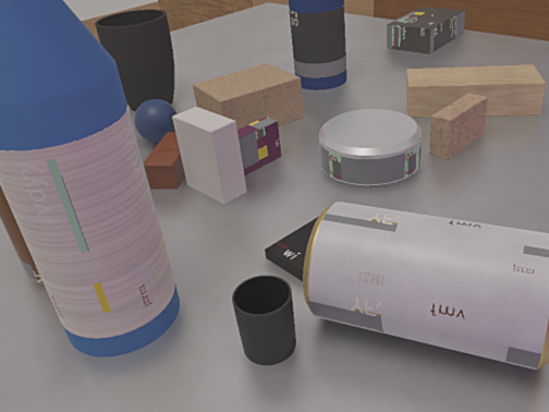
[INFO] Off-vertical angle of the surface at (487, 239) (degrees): 87 degrees
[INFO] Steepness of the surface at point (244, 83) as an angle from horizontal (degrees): 0 degrees
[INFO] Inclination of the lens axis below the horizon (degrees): 32 degrees
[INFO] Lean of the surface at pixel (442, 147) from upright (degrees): 1 degree
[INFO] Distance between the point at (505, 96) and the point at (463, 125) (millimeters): 86 mm
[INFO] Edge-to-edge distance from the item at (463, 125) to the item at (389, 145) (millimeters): 11 mm
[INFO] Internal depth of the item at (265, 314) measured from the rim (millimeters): 32 mm
